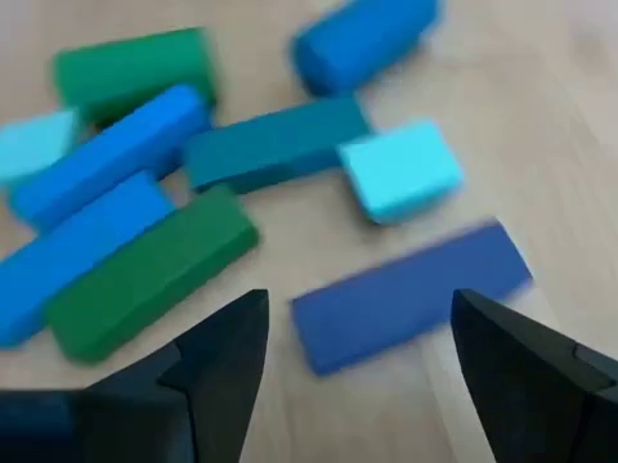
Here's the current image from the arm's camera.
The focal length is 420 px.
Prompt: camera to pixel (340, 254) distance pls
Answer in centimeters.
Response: 15.2

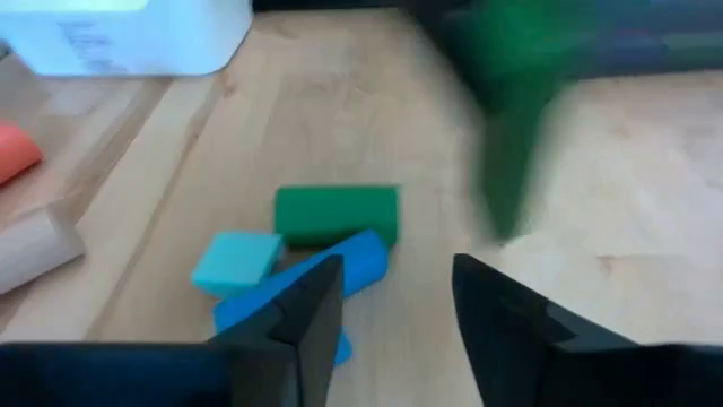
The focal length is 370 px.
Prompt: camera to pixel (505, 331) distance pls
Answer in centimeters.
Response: 7.3

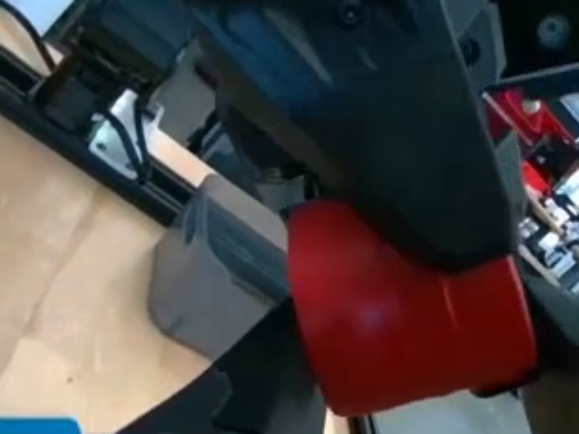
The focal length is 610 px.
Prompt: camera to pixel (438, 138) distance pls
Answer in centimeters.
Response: 8.7

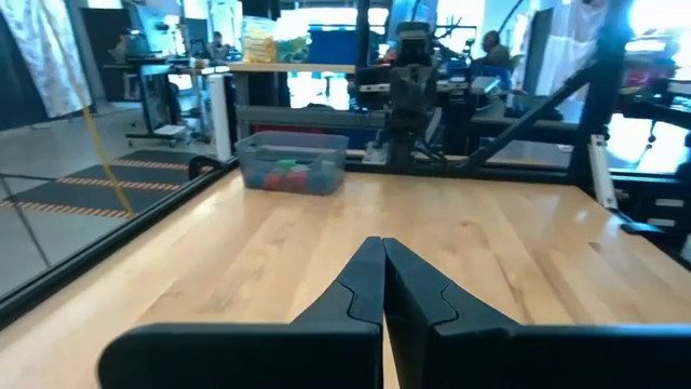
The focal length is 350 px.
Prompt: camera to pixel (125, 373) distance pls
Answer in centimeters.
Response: 3.6

